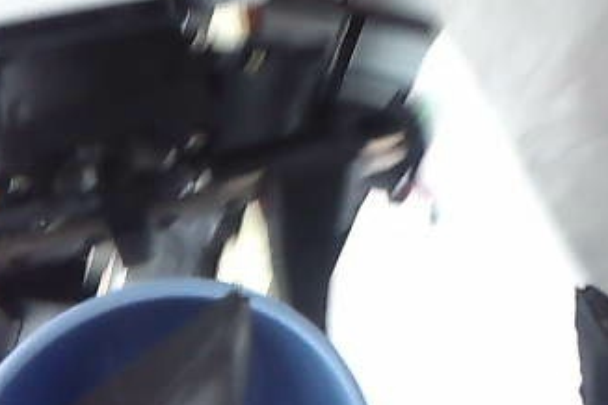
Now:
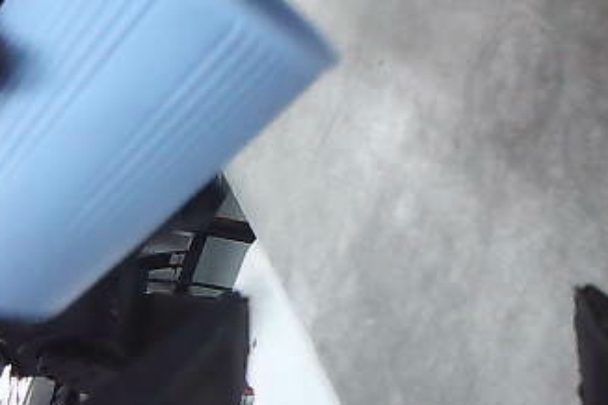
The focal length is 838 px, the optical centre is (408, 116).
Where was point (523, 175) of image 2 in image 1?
out of view
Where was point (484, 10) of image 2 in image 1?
out of view
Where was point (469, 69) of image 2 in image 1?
out of view
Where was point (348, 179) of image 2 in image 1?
out of view
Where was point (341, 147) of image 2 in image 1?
out of view
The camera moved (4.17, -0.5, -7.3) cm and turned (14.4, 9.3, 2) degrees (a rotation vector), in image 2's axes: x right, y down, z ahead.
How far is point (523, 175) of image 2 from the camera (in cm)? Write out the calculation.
Match in image 1: out of view, so can't triangulate
Estimated depth: about 33.3 cm
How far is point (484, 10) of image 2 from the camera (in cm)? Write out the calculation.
Match in image 1: out of view, so can't triangulate
Estimated depth: about 39.3 cm
